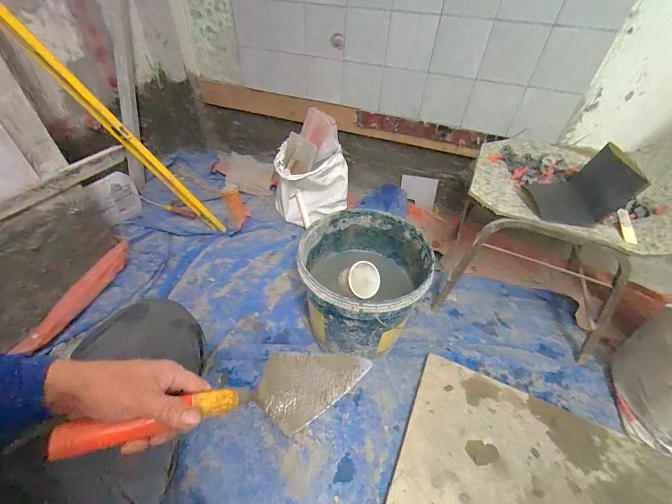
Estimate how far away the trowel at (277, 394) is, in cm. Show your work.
Edges: (56, 426), (343, 396)
Actual span ~ 36.2 cm
Apparent span = sqrt((343 - 56)**2 + (426 - 396)**2) = 289 px
Focal length ~ 300 px
Distance = focal length * actual span / apparent span = 300 * 36.2 / 289 = 37.6 cm
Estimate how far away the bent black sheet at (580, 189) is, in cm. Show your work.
Edges: (537, 215), (636, 165)
Actual span ~ 25.9 cm
Apparent span = sqrt((636 - 537)**2 + (215 - 165)**2) = 111 px
Distance = focal length * actual span / apparent span = 300 * 25.9 / 111 = 70.0 cm
